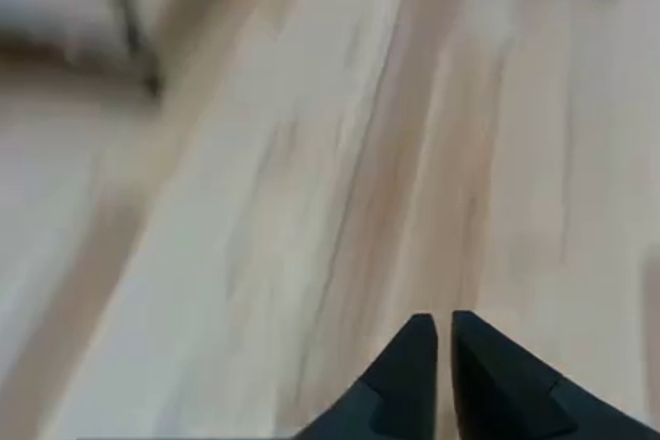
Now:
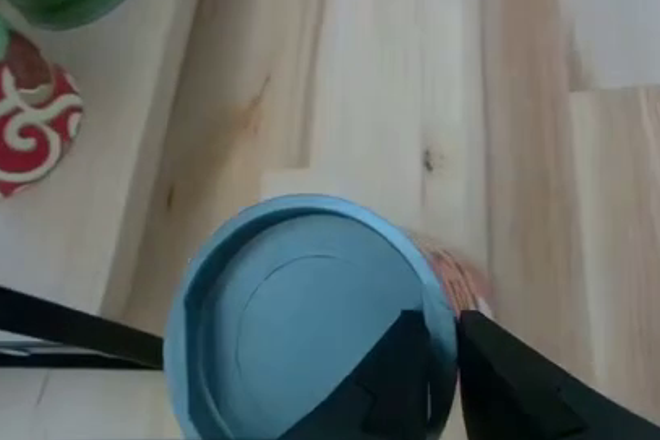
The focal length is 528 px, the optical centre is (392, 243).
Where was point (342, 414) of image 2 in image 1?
on the gripper
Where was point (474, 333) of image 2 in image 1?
on the gripper
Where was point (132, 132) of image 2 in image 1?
[177, 6]
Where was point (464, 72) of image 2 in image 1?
[376, 53]
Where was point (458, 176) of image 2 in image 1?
[358, 99]
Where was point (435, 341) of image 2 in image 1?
on the gripper
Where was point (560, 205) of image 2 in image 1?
[411, 125]
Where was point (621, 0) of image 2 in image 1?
[470, 45]
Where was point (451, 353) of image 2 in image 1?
on the gripper
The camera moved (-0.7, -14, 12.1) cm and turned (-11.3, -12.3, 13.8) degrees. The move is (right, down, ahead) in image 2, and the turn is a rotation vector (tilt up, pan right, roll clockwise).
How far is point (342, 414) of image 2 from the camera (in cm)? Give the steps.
Match in image 1: it moves with the camera, so can't triangulate
Estimated depth: about 6.4 cm
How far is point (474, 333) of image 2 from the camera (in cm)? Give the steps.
Match in image 1: it moves with the camera, so can't triangulate
Estimated depth: about 9.4 cm
